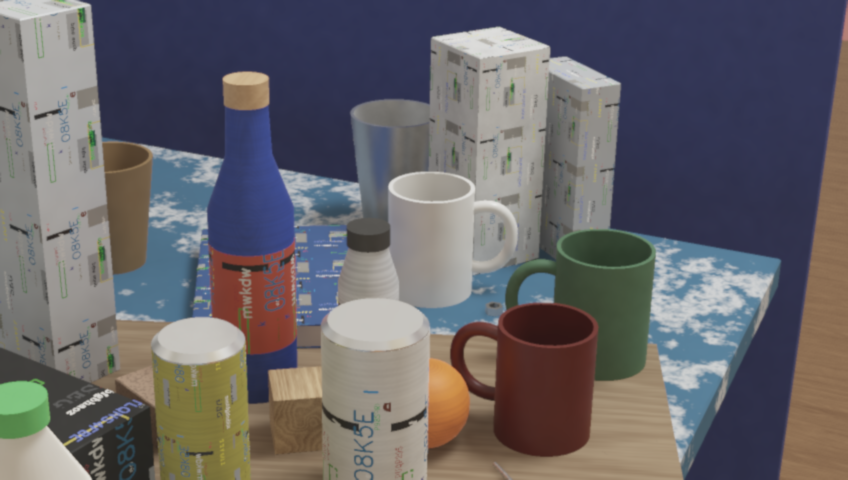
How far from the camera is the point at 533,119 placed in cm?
114.9

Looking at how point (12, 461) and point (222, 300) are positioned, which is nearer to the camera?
point (12, 461)

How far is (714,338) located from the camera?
107.5 cm

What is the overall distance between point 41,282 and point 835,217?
9.572ft

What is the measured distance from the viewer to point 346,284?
92.5cm

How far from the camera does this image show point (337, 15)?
145.1cm

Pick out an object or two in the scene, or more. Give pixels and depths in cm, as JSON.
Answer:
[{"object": "can", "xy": [375, 391], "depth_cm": 80.8}, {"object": "cup", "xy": [388, 148], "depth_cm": 120.3}]

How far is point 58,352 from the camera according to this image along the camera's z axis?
961 mm

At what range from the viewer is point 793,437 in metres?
2.538

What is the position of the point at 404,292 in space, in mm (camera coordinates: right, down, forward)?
(-16, 43, 1118)

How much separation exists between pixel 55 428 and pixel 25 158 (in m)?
0.204

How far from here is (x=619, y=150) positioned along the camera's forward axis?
54.11 inches

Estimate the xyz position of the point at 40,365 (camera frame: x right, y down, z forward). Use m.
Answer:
(-0.243, 0.080, 0.865)

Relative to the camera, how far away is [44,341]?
96.1cm

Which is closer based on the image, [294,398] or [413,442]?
[413,442]

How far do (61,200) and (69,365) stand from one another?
12.5 cm

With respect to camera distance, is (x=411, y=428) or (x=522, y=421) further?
(x=522, y=421)

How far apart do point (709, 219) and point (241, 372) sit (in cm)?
70.9
